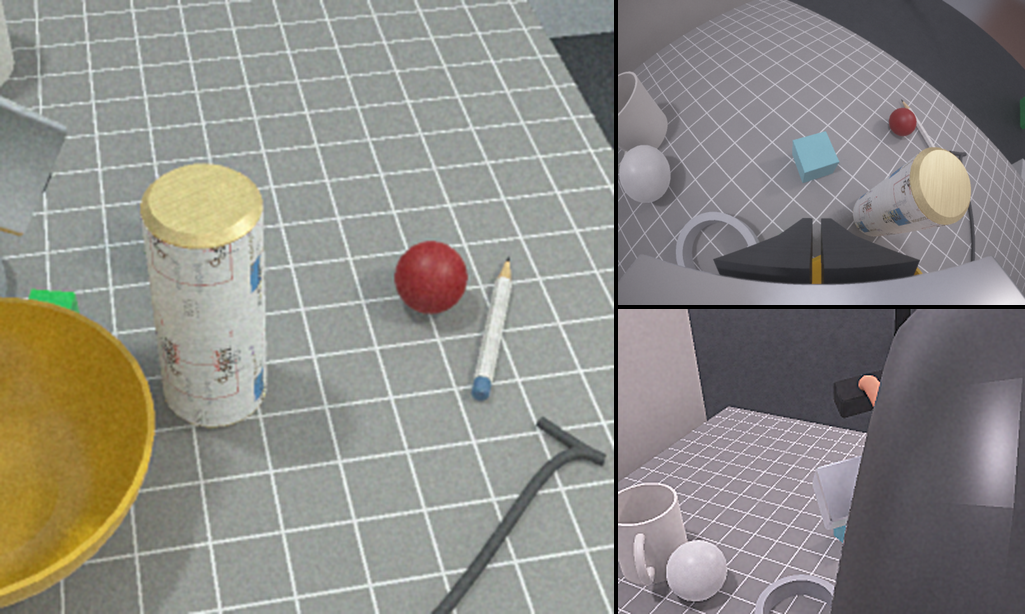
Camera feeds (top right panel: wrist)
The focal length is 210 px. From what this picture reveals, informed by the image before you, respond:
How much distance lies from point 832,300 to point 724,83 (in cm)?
31.9

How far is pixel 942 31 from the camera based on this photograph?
2053 mm

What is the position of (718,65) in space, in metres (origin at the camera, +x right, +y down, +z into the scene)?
(-0.172, -0.146, 0.301)

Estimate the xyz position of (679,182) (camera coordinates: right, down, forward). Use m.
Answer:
(-0.176, 0.037, 0.217)

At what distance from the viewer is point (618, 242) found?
165mm

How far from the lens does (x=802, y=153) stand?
21.5 cm

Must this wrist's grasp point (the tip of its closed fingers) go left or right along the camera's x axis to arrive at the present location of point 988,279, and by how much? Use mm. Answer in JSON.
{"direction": "right", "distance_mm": 52}

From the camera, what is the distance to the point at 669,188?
21.1cm

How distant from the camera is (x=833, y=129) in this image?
0.908 feet

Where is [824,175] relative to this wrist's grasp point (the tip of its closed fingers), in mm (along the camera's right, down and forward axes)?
(6, -14, 136)

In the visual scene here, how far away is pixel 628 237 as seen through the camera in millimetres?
173

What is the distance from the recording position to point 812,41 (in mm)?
351

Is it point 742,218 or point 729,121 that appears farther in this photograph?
point 729,121

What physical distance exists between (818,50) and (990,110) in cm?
207.3

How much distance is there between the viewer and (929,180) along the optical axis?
0.374 ft

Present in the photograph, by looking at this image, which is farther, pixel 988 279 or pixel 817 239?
pixel 817 239

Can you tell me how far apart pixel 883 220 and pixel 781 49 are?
315 mm

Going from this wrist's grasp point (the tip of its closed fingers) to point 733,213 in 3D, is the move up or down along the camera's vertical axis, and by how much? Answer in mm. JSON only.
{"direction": "down", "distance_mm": 29}

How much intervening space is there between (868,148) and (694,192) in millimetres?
227

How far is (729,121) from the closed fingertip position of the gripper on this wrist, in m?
0.21

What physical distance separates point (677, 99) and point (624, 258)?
24.5 centimetres

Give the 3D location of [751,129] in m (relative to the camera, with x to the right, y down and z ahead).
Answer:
(-0.091, -0.029, 0.260)

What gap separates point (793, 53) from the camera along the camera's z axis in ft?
1.08

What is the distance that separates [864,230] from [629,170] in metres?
0.26

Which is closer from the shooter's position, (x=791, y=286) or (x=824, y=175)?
(x=791, y=286)
